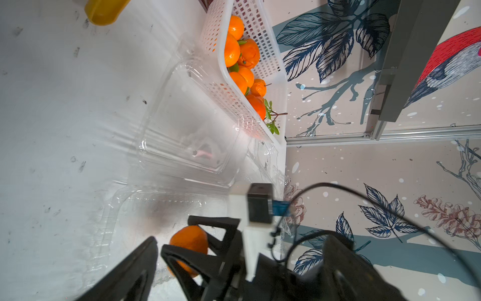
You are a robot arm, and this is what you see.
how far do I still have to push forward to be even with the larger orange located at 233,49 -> Roughly 35.0 cm ahead of the tips.
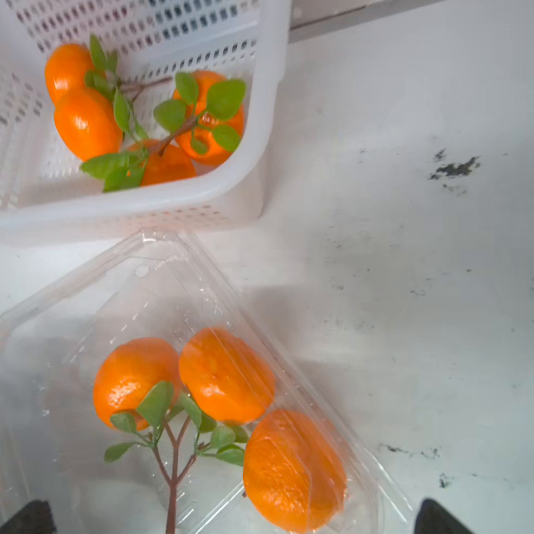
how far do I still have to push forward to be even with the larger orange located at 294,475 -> Roughly 7.1 cm ahead of the tips.
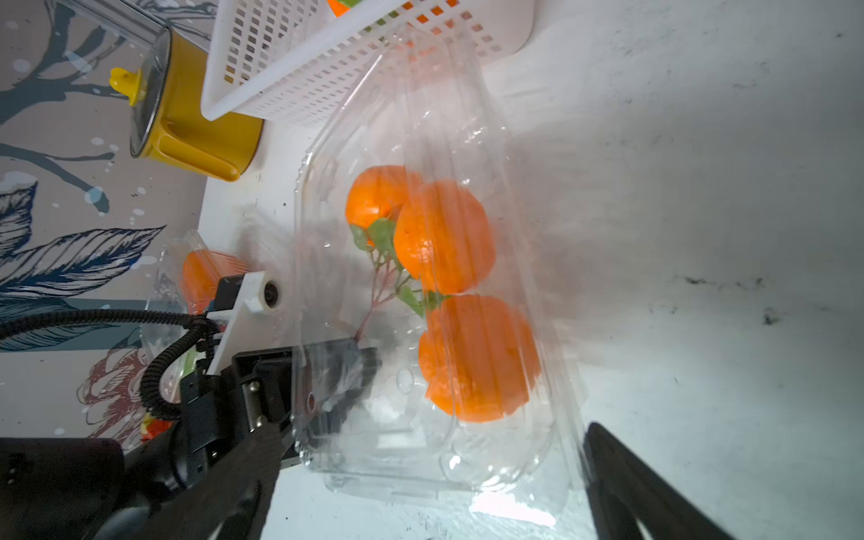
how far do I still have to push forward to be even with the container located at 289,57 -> Roughly 17.8 cm ahead of the tips.
